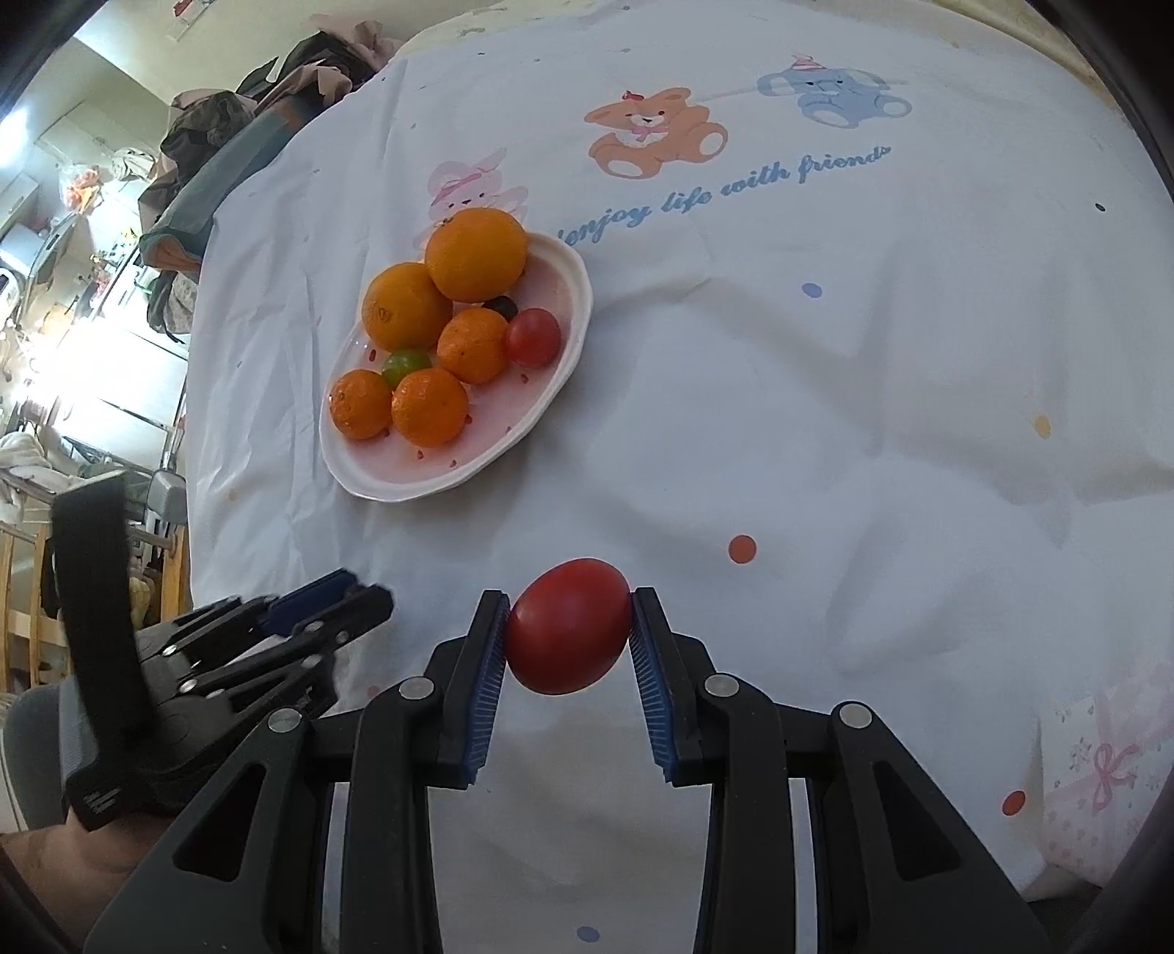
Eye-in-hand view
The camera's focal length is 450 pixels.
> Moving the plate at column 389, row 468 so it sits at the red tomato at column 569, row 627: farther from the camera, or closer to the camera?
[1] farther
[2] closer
2
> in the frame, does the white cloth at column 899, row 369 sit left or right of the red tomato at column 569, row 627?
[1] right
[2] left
1
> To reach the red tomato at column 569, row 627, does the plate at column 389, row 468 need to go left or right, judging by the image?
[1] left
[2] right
2
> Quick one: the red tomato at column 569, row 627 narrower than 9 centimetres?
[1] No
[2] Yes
2
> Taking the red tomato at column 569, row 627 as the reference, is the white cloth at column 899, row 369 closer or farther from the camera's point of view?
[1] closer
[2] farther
2
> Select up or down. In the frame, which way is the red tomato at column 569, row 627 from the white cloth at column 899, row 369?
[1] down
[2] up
1
